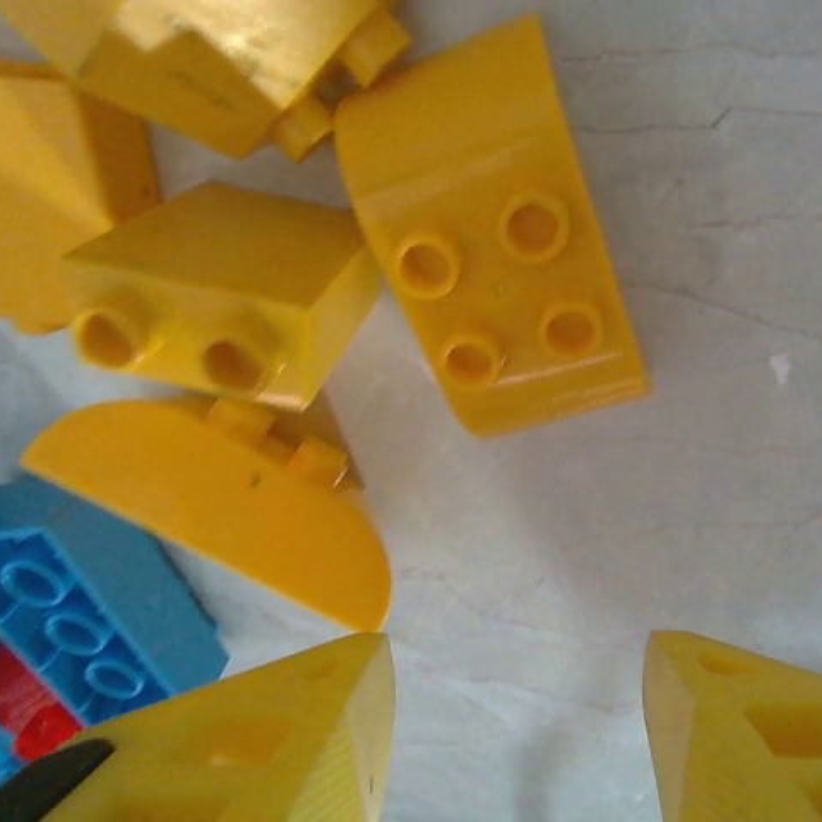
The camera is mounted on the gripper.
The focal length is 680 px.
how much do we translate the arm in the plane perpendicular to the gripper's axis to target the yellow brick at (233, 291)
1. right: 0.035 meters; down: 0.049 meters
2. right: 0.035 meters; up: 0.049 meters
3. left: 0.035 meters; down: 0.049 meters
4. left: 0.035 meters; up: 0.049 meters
4.
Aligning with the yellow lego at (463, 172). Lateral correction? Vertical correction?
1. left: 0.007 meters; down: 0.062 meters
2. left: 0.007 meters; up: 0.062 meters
2.
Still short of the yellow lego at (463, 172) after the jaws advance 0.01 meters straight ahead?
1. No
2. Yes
2.
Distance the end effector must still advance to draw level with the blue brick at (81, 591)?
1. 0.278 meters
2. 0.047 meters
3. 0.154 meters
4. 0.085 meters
2.
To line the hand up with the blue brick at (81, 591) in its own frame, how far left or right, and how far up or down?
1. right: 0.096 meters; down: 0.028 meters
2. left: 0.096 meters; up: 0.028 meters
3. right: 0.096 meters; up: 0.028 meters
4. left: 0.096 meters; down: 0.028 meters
4.
